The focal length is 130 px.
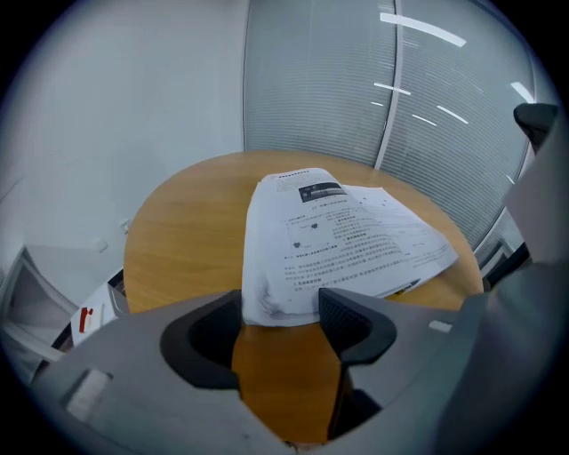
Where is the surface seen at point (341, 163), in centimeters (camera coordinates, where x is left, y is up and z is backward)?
(-29.3, 31.7, -61.1)

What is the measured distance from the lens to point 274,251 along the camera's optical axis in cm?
14.4

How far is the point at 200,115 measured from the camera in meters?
0.80

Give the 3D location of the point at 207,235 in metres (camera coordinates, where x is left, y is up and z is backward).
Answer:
(0.103, -0.013, -0.167)

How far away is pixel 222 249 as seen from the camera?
0.493ft

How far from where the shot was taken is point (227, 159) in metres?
0.52

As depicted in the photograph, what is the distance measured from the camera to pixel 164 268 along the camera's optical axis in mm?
118

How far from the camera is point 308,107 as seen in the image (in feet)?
2.33

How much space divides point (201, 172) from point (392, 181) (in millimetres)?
752

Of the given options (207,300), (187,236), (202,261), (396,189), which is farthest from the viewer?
(396,189)

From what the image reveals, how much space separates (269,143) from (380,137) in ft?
2.65

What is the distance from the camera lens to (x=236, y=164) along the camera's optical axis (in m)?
0.45

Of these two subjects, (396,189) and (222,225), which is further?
(396,189)

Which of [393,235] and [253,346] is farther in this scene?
[393,235]

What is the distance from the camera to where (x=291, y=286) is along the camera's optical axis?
0.11 metres

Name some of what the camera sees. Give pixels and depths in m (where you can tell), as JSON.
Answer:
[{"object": "book", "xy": [328, 241]}, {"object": "table", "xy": [188, 232], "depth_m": 0.167}]

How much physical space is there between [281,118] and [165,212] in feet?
3.34

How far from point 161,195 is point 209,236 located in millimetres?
243
